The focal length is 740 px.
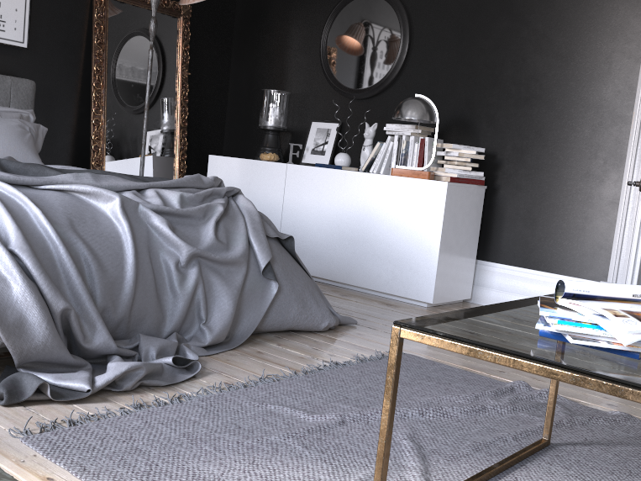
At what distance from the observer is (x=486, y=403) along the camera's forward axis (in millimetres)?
3079

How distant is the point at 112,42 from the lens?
617 centimetres

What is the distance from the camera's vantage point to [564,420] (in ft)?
9.54

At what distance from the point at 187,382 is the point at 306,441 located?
72 centimetres

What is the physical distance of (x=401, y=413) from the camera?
9.12 ft

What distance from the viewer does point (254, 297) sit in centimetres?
376

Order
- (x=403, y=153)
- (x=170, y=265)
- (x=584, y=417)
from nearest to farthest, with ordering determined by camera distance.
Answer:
(x=584, y=417)
(x=170, y=265)
(x=403, y=153)

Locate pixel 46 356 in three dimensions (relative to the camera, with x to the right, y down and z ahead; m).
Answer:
(-1.01, 0.42, 2.74)

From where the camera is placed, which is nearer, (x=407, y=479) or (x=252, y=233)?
(x=407, y=479)

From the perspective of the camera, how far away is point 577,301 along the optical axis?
1683 millimetres

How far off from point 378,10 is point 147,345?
3988 millimetres

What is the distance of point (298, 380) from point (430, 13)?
12.2 feet

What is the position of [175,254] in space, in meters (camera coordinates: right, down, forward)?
(-0.67, 0.06, 3.46)

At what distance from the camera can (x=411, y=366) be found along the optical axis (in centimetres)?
354

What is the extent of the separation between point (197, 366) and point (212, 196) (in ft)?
3.79

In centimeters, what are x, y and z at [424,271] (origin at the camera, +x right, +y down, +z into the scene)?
(72, 21, 514)

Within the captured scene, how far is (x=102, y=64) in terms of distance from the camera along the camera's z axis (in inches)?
240

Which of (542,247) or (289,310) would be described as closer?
(289,310)

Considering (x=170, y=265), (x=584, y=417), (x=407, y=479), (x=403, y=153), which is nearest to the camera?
(x=407, y=479)

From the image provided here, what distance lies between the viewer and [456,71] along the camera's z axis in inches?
225

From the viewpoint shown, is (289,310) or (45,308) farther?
(289,310)

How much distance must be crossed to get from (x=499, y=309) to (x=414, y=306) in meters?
3.11

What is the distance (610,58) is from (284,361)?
3155 mm
